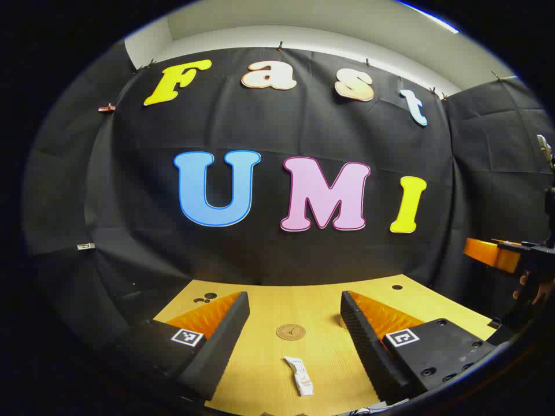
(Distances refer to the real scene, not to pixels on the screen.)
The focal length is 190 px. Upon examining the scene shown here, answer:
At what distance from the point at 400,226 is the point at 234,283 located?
0.81 meters

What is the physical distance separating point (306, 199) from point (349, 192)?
0.18 m

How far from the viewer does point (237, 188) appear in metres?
0.66

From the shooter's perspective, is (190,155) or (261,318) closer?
(261,318)

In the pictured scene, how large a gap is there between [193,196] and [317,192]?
1.551ft

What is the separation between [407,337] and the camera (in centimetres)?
5.2

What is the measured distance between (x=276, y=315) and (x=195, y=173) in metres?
0.65

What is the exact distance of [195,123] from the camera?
617mm

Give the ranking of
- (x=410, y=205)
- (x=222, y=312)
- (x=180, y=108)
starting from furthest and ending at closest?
1. (x=410, y=205)
2. (x=180, y=108)
3. (x=222, y=312)

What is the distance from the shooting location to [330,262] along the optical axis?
72.7 cm

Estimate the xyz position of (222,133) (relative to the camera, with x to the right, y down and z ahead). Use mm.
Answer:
(-217, -323, 634)

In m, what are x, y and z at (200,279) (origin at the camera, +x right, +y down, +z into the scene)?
(-0.357, 0.360, 0.725)

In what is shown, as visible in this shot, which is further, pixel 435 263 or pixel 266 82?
pixel 435 263

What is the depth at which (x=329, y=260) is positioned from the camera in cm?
72.6

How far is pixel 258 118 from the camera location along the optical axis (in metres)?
0.64

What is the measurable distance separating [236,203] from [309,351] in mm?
603

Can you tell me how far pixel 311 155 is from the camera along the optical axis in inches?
26.29

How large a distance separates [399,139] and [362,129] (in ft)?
0.67

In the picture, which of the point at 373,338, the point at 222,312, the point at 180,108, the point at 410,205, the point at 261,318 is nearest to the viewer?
the point at 373,338

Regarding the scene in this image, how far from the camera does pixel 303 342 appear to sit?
1.290ft

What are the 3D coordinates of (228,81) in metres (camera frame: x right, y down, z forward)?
(-0.234, -0.623, 0.601)

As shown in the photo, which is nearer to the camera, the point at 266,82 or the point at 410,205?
the point at 266,82

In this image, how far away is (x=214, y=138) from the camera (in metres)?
0.63
